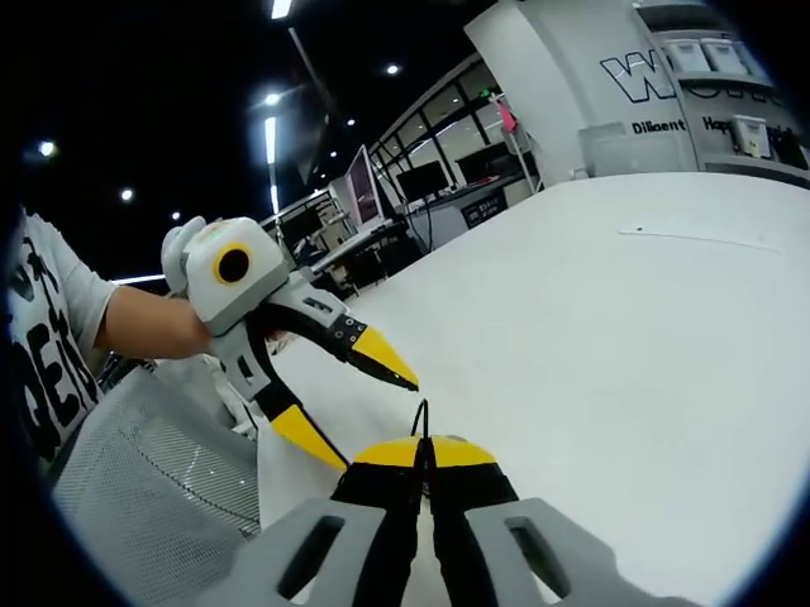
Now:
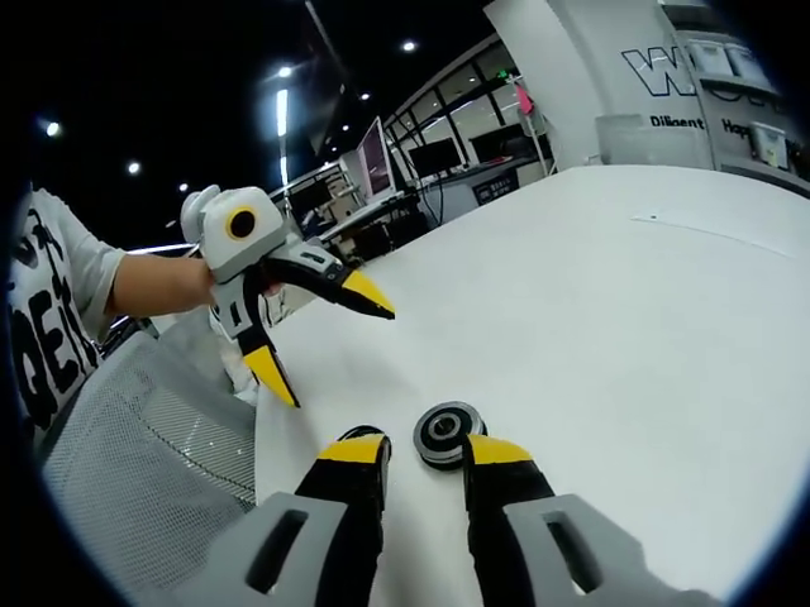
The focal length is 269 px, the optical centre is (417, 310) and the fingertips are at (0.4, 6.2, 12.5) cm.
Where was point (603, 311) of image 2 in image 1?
[590, 332]
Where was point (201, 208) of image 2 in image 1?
[184, 246]
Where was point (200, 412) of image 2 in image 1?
[200, 444]
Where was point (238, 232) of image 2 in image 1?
[229, 275]
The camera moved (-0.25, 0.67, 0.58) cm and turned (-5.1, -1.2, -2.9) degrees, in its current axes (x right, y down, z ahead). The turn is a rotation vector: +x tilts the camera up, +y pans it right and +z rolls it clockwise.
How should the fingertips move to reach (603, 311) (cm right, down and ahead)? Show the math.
In image 1: (590, 332)
Lens distortion: too large to triangulate
Estimated depth ≈ 18.7 cm
Right of the camera ≈ 15.6 cm
Down from the camera ≈ 0.1 cm
Offset = (right, down, depth) − fingertips = (15.6, 0.1, 18.7) − (0.4, 6.2, 12.5) = (15.2, -6.1, 6.2) cm
Between the fingers? no
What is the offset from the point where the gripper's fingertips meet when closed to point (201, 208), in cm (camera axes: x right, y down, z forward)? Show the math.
In image 1: (184, 246)
Lens distortion: too large to triangulate
Estimated depth ≈ 16.1 cm
Right of the camera ≈ -18.3 cm
Down from the camera ≈ -8.7 cm
Offset = (right, down, depth) − fingertips = (-18.3, -8.7, 16.1) − (0.4, 6.2, 12.5) = (-18.7, -14.9, 3.6) cm
Between the fingers? no
